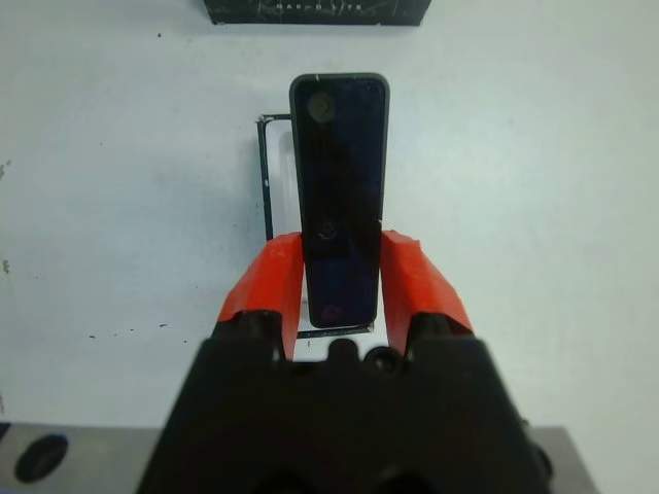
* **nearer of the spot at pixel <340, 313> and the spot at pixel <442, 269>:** The spot at pixel <340, 313>
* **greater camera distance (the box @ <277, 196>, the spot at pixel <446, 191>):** The spot at pixel <446, 191>
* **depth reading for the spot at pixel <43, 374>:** 0.16 m
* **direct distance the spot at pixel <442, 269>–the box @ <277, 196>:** 0.10 m
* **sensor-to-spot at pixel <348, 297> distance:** 0.13 m
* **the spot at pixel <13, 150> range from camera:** 0.15 m
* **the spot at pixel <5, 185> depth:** 0.15 m
